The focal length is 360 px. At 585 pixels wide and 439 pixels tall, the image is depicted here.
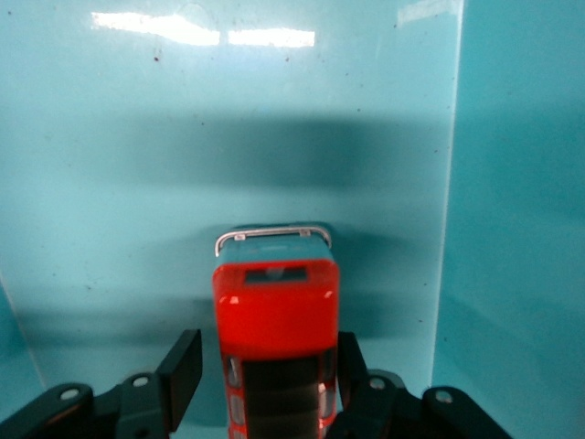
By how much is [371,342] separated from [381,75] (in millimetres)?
136

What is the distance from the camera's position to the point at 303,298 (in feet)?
0.391

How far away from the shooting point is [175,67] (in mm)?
143

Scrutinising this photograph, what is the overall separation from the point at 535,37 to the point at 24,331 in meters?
0.254

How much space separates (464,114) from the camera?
0.486ft

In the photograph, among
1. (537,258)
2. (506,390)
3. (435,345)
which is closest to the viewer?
(537,258)

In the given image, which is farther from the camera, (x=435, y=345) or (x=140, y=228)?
(x=435, y=345)

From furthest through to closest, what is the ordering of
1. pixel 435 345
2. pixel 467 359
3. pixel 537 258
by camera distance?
pixel 435 345 > pixel 467 359 > pixel 537 258

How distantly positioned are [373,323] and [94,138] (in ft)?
0.531

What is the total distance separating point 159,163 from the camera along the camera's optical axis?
0.512 feet

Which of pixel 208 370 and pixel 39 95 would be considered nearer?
pixel 39 95

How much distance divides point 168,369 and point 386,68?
145 millimetres

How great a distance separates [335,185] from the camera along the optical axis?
0.538 ft

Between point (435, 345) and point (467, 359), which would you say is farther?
point (435, 345)

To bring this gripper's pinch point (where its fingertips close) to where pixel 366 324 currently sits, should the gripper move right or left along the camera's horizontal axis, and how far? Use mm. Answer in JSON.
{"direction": "right", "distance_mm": 50}

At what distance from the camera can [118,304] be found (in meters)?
0.178

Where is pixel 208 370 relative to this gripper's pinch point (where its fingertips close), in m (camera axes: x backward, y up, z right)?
(-0.031, -0.023, -0.037)

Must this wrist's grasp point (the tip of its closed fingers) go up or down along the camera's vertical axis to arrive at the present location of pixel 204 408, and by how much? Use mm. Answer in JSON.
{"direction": "down", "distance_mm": 48}

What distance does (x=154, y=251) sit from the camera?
0.557 ft

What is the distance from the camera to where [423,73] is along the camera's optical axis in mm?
149

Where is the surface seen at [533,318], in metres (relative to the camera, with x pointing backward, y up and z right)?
(-0.120, -0.034, 0.082)

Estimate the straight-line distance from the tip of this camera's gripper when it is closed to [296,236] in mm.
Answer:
54

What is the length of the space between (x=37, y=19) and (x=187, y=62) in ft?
0.190

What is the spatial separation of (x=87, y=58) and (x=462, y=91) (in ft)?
0.508

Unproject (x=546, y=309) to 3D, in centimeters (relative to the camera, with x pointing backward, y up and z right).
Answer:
(-11.4, -2.9, 8.2)

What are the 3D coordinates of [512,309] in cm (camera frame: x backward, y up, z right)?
(-13.0, -3.3, 8.1)

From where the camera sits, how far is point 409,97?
6.00 inches
